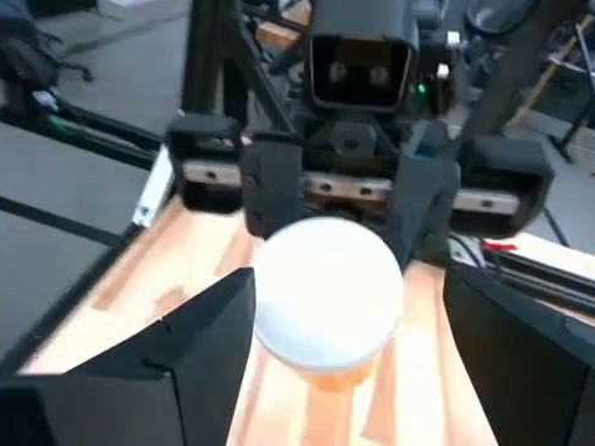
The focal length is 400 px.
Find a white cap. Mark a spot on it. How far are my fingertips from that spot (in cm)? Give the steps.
Where the fingertips would meet: pixel (358, 288), depth ≈ 10.9 cm
White cap: pixel (327, 270), depth ≈ 11.1 cm
Forward = object depth − fingertip depth = 11.1 − 10.9 = 0.2 cm
Right of the fingertips ≈ -0.8 cm
Down from the fingertips ≈ -0.5 cm
Total distance = √(forward² + right² + down²) = √(0.2² + (-0.8)² + (-0.5)²) = 1.0 cm
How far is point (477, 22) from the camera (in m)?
0.29
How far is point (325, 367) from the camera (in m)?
0.10
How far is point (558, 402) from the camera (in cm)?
6.6
